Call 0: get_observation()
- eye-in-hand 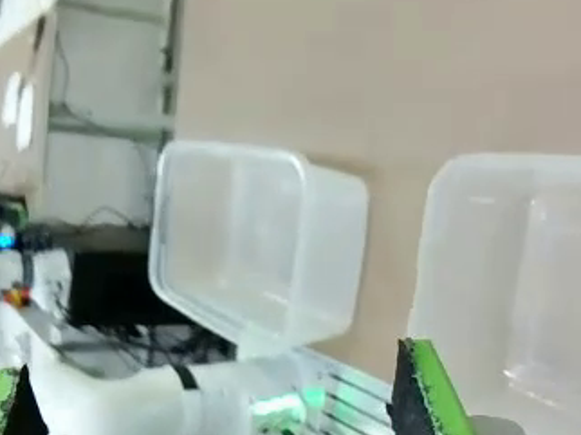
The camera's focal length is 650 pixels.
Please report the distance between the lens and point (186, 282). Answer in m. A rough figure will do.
1.0
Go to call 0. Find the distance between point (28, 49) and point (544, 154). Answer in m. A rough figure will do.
1.9
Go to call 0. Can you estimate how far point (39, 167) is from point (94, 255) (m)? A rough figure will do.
0.3
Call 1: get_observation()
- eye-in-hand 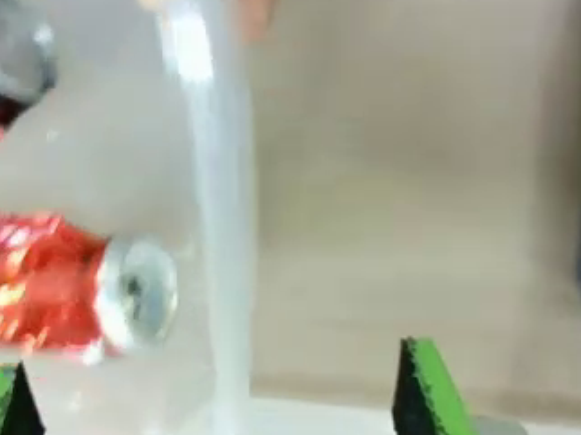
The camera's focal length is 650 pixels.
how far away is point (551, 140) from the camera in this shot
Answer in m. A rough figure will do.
0.4
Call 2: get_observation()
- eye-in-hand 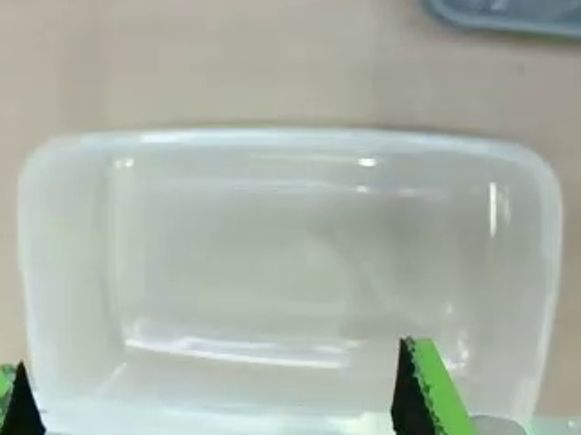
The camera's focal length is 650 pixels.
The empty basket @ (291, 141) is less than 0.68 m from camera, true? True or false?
True
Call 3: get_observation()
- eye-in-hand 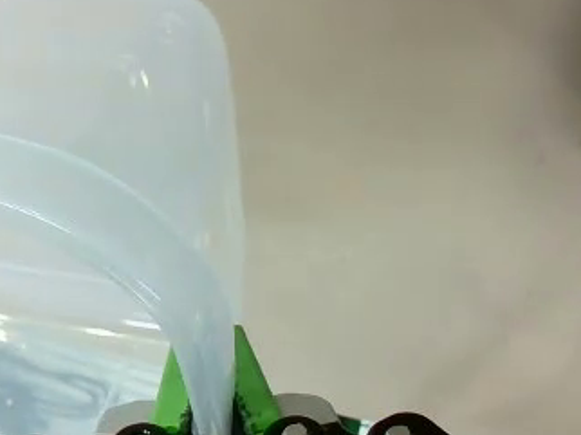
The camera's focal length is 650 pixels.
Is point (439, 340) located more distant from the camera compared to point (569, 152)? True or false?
True
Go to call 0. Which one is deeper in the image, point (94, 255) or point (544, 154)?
point (94, 255)
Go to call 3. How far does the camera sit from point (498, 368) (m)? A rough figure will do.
0.5
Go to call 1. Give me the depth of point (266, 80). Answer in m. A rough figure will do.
0.4
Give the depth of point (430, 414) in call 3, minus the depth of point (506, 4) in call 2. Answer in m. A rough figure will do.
0.1
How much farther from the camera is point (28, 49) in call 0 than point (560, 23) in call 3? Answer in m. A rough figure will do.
1.7
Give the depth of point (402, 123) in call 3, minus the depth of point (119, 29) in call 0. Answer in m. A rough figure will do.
-3.1
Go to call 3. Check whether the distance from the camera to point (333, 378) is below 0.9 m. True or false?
True
